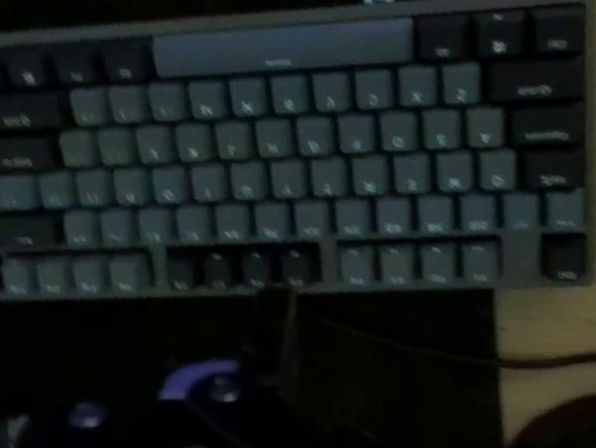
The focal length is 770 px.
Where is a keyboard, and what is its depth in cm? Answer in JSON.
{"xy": [340, 148], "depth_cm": 35.3}
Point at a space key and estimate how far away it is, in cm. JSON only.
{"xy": [369, 42], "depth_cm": 33.5}
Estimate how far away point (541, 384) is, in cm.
40.5
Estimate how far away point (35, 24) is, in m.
0.379
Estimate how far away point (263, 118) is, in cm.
35.6
